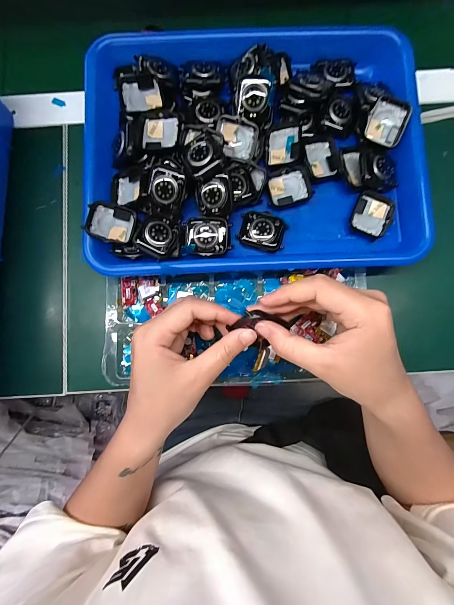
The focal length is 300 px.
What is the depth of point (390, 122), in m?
0.29
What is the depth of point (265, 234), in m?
0.29
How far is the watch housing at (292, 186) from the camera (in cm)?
30.3
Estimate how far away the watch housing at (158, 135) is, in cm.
28.7
